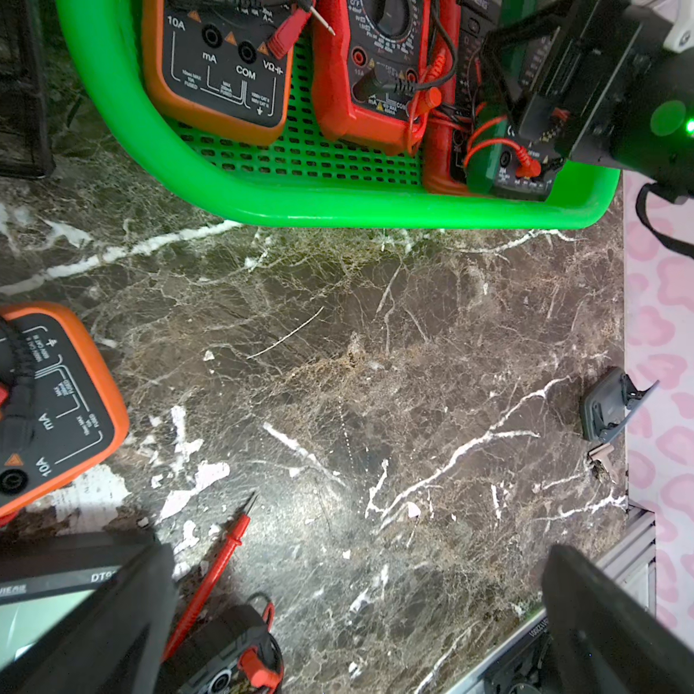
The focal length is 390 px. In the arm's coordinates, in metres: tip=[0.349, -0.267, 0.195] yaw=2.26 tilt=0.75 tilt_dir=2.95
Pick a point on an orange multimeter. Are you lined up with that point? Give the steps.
Orange multimeter: at (216, 80)
Where the gripper would land if it went straight down: (191, 428)
Gap right in the picture ≈ 0.005 m
Gap up in the picture ≈ 0.180 m
Picture right, in the arm's axes = (cos(yaw), sin(yaw)) = (cos(2.26), sin(2.26)) = (-0.636, 0.772)
Picture up, in the arm's axes = (-sin(yaw), cos(yaw)) = (-0.772, -0.636)
Move = gap right × picture right + gap up × picture up = 0.005 × (-0.636, 0.772) + 0.180 × (-0.772, -0.636) = (-0.142, -0.111) m
New position = tip + move = (0.349, -0.267) + (-0.142, -0.111) = (0.207, -0.378) m
Length of the move = √((-0.142)² + (-0.111)²) = 0.180 m
Lined up (within 0.02 m)? 0.180 ≥ 0.02, so no
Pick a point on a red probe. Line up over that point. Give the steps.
Red probe: at (239, 528)
Where the gripper would land if it went straight down: (191, 428)
Gap right in the picture ≈ 0.027 m
Gap up in the picture ≈ -0.062 m
Picture right, in the arm's axes = (cos(yaw), sin(yaw)) = (cos(2.26), sin(2.26)) = (-0.636, 0.772)
Picture up, in the arm's axes = (-sin(yaw), cos(yaw)) = (-0.772, -0.636)
Move = gap right × picture right + gap up × picture up = 0.027 × (-0.636, 0.772) + (-0.062) × (-0.772, -0.636) = (0.031, 0.060) m
New position = tip + move = (0.349, -0.267) + (0.031, 0.060) = (0.380, -0.207) m
Length of the move = √(0.031² + 0.060²) = 0.068 m
Lined up before moving (within 0.02 m)? 0.068 ≥ 0.02, so no
